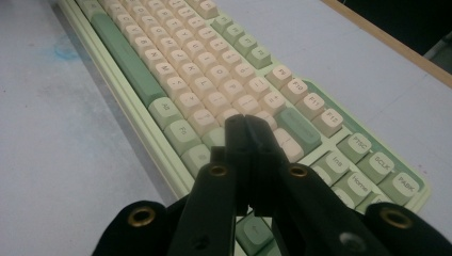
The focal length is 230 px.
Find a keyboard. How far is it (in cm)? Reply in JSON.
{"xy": [190, 72], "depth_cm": 18.8}
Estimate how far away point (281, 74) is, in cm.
20.0
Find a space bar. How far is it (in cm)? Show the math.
Pixel: (149, 92)
Opposite edges: (117, 64), (134, 51)
Span in the image = √((134 - 117)² + (64 - 51)²) = 21 px
Actual span ≈ 1.7 cm
Distance = focal length × actual span / span in the image = 230 × 1.7 / 21 = 18.6 cm
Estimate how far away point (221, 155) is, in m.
0.09
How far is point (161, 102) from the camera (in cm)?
16.6
